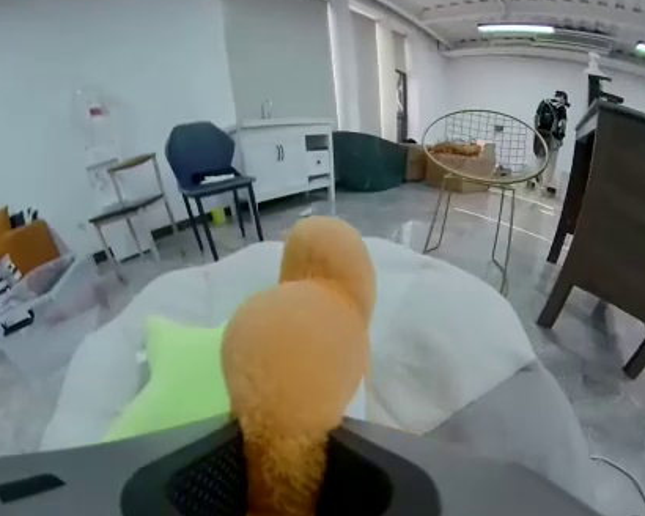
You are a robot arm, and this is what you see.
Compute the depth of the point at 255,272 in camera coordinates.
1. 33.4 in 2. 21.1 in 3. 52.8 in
2.
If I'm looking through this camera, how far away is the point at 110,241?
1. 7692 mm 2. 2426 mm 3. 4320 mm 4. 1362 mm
4.
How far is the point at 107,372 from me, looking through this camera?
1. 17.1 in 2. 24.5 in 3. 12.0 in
3.
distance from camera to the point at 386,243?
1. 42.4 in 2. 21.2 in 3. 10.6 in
2.
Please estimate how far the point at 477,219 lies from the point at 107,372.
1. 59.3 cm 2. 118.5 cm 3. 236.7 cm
3.
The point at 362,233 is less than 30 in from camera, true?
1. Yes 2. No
2.
